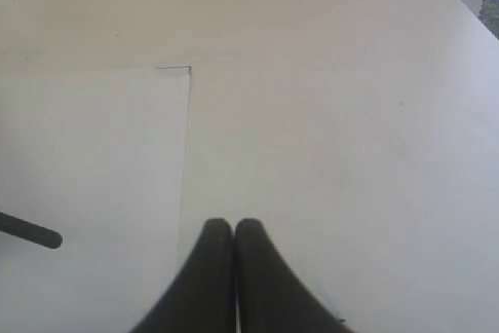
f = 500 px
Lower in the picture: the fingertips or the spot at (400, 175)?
In the picture, the fingertips appear lower than the spot at (400, 175).
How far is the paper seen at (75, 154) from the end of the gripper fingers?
I'd put it at 299 mm.
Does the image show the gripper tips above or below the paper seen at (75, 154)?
The gripper tips appear below the paper seen at (75, 154) in the image.
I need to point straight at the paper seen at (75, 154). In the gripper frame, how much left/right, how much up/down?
The gripper should go 114 mm left and 87 mm down.
